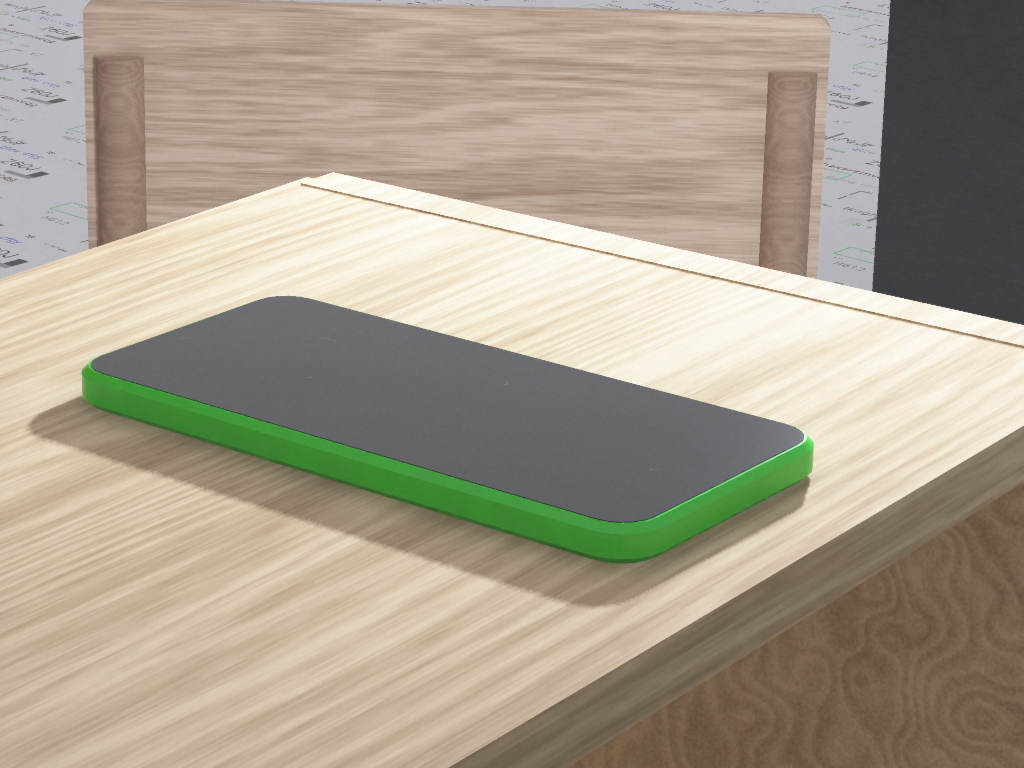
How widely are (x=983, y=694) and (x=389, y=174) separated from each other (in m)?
1.09

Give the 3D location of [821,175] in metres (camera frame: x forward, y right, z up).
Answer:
(1.799, 0.176, 0.119)

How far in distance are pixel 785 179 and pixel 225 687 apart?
4.196 ft

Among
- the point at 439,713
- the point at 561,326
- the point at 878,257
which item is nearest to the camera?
the point at 439,713

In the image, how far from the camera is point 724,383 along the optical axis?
27.07 inches

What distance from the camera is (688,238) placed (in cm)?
181.3

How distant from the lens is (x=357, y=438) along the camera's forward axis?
0.63m

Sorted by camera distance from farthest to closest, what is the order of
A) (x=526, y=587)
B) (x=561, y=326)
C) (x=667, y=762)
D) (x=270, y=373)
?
(x=667, y=762) → (x=561, y=326) → (x=270, y=373) → (x=526, y=587)

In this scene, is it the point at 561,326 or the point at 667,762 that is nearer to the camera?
the point at 561,326

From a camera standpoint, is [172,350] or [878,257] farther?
[878,257]

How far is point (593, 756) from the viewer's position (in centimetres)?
82.1

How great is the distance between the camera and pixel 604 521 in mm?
589

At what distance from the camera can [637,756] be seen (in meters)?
0.81

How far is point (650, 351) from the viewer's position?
70.7cm

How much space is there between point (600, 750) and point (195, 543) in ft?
0.81

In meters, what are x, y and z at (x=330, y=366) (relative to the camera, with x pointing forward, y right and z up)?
(0.667, -0.038, 0.004)

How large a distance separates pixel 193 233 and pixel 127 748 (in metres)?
0.29

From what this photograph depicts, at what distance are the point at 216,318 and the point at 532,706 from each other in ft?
0.63

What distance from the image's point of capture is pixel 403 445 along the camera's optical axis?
62.4 cm

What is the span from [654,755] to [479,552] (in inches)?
8.99

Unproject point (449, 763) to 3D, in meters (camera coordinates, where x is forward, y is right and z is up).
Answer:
(0.510, -0.010, -0.061)

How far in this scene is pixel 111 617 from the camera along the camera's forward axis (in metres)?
0.56
